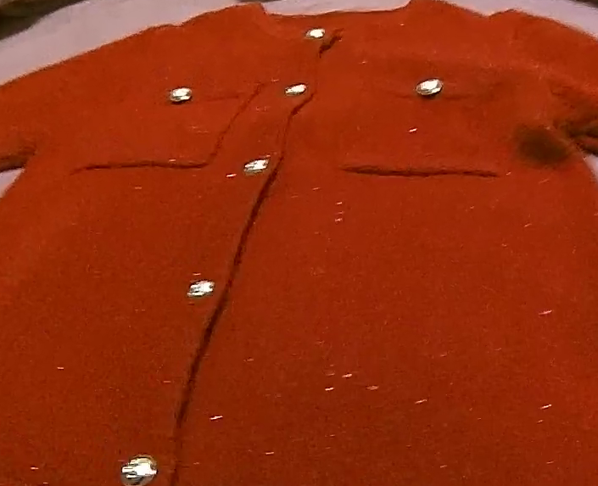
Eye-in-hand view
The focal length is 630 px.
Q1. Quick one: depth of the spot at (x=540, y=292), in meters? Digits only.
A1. 0.323

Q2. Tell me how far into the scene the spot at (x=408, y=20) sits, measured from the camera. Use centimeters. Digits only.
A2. 60.8

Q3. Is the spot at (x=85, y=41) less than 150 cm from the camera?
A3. yes

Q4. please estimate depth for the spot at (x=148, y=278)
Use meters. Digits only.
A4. 0.372

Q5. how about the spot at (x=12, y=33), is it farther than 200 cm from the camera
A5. no

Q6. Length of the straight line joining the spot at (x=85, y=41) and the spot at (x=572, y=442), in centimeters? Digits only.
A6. 73.4

